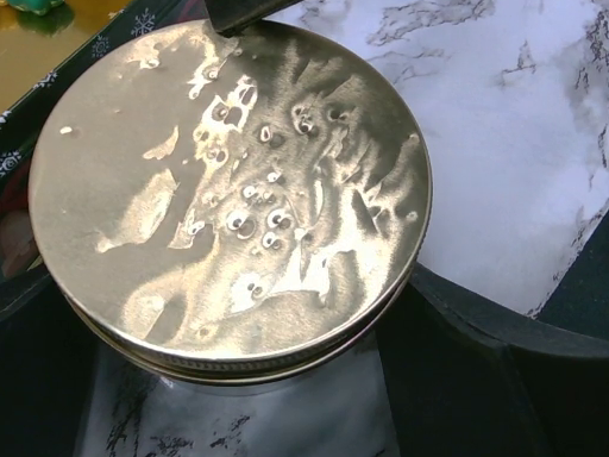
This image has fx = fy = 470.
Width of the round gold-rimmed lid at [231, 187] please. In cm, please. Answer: 7.7 cm
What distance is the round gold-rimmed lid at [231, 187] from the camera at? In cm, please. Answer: 9.1 cm
